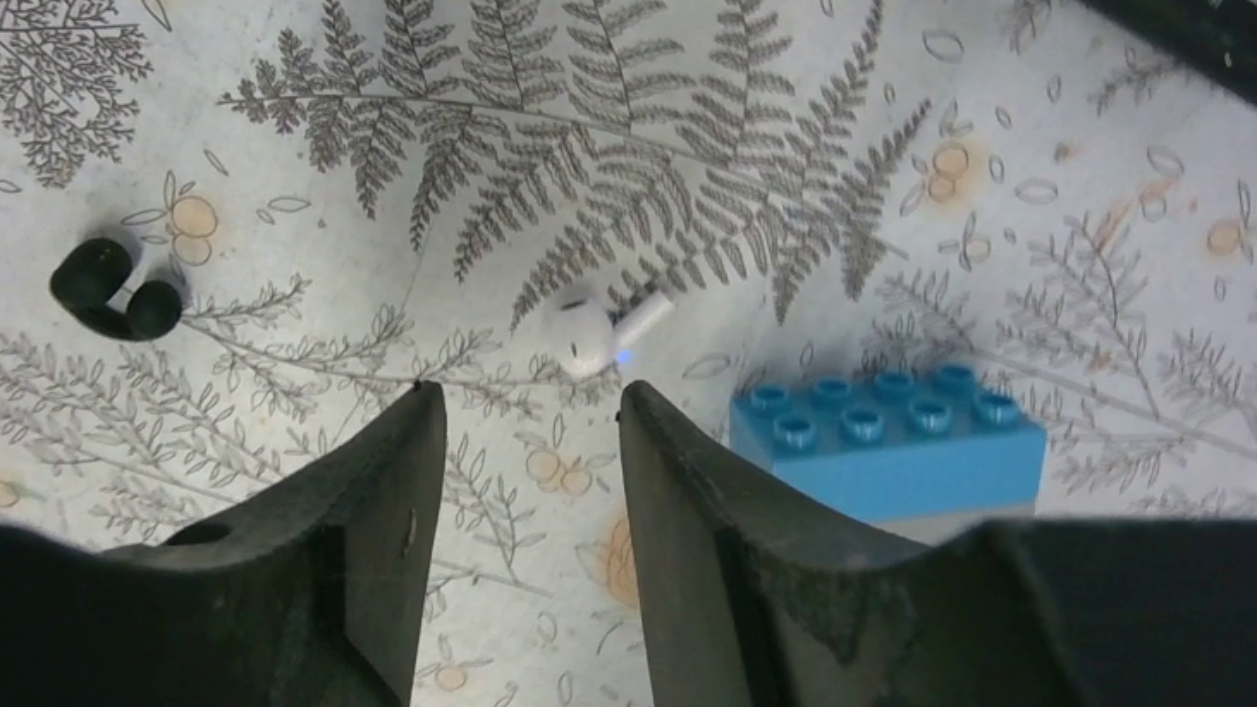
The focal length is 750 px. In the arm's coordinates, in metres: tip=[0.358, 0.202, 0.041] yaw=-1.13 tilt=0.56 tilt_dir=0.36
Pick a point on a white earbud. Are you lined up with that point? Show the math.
White earbud: pixel (590, 338)
Where the gripper would land: (524, 330)
Error right in the picture ≈ 0.017 m
Error up in the picture ≈ -0.002 m
Picture right, in the arm's axes = (cos(yaw), sin(yaw)) = (cos(-1.13), sin(-1.13)) = (0.427, -0.904)
Picture up, in the arm's axes = (-sin(yaw), cos(yaw)) = (0.904, 0.427)
Move = error right * picture right + error up * picture up = 0.017 * (0.427, -0.904) + (-0.002) * (0.904, 0.427) = (0.005, -0.016) m
Goal = tip + move = (0.358, 0.202) + (0.005, -0.016) = (0.363, 0.186) m
Distance to move = sqrt(0.005^2 + (-0.016)^2) = 0.017 m
Lined up (within 0.02 m)? 0.017 < 0.02, so yes
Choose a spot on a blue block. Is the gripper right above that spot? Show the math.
Blue block: pixel (900, 444)
Where the gripper would land: (524, 330)
Error right in the picture ≈ 0.083 m
Error up in the picture ≈ -0.019 m
Picture right, in the arm's axes = (cos(yaw), sin(yaw)) = (cos(-1.13), sin(-1.13)) = (0.427, -0.904)
Picture up, in the arm's axes = (-sin(yaw), cos(yaw)) = (0.904, 0.427)
Move = error right * picture right + error up * picture up = 0.083 * (0.427, -0.904) + (-0.019) * (0.904, 0.427) = (0.018, -0.083) m
Goal = tip + move = (0.358, 0.202) + (0.018, -0.083) = (0.376, 0.119) m
Distance to move = sqrt(0.018^2 + (-0.083)^2) = 0.085 m
Lined up (within 0.02 m)? 0.085 >= 0.02, so no
